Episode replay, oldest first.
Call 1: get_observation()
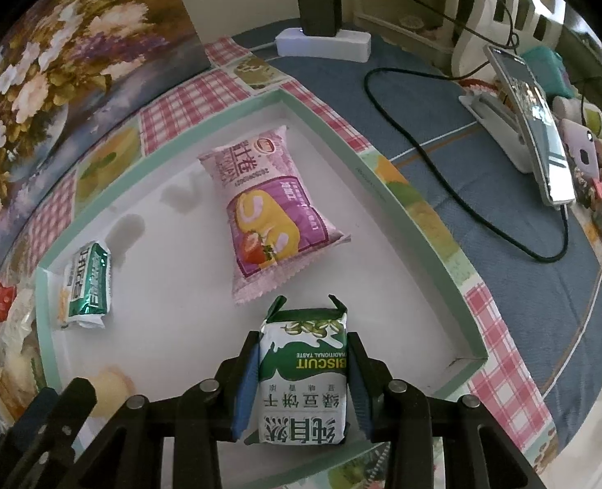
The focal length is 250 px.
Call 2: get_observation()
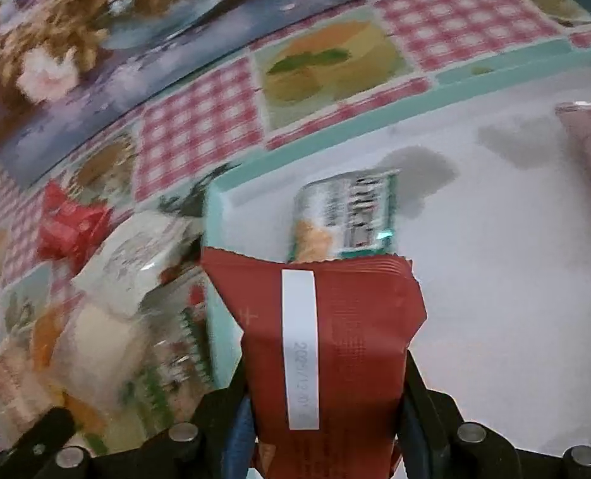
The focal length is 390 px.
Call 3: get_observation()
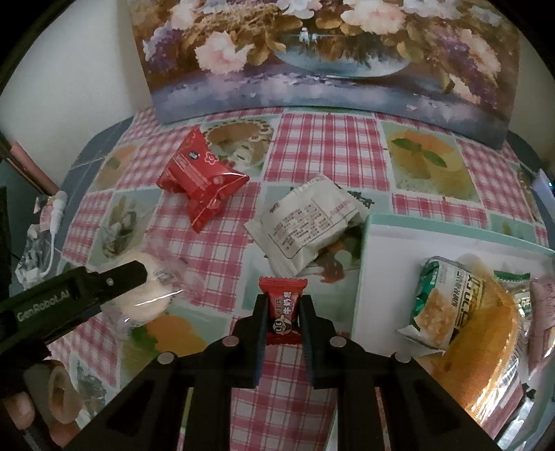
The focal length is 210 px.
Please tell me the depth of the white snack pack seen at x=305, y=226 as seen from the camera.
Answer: 157 millimetres
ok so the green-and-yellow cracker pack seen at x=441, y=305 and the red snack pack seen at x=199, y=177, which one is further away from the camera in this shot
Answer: The red snack pack
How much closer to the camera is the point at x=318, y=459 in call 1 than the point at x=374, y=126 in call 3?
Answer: 122 millimetres
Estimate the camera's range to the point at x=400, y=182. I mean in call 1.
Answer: 165 millimetres
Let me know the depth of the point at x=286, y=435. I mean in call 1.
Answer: 89 millimetres
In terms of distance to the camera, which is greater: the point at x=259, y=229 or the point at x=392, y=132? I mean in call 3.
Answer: The point at x=392, y=132
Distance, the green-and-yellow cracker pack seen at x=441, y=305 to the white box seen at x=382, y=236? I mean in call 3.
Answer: 72 millimetres
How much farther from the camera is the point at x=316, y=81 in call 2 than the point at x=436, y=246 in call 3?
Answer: 138 millimetres
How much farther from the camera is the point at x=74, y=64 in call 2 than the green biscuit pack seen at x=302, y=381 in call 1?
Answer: 233 millimetres
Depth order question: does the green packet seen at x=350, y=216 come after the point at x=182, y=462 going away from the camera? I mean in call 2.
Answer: Yes
